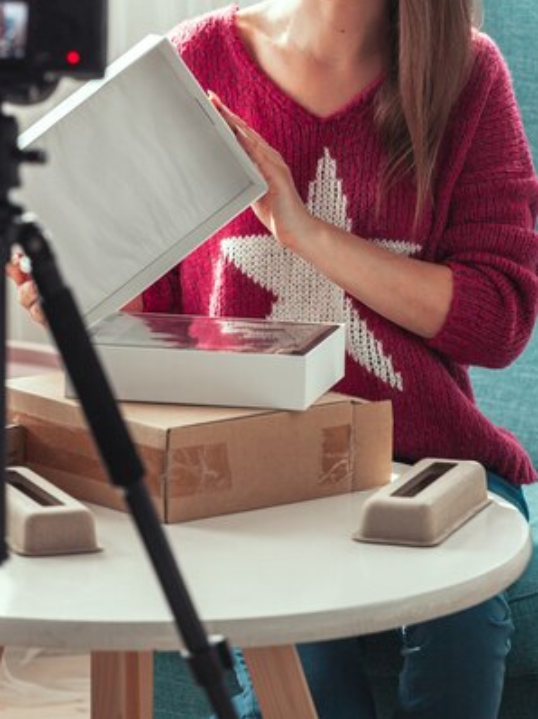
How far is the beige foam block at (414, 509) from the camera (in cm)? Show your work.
Edges: (363, 543), (477, 463)
Physical size ≈ 13.9 cm
Size in pixels = √((477 - 363)² + (543 - 463)²) = 139 px
Focal length ≈ 2640 px
Depth = focal length × physical size / size in pixels = 2640 × 13.9 / 139 = 264.0 cm
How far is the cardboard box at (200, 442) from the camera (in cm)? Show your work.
Edges: (16, 439), (391, 466)
Physical size ≈ 38.9 cm
Size in pixels = √((391 - 16)² + (466 - 439)²) = 376 px
Depth = focal length × physical size / size in pixels = 2640 × 38.9 / 376 = 273.1 cm
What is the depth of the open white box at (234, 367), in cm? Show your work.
Edges: (98, 356), (344, 369)
Physical size ≈ 25.7 cm
Size in pixels = √((344 - 98)² + (369 - 356)²) = 246 px
Depth = focal length × physical size / size in pixels = 2640 × 25.7 / 246 = 275.8 cm
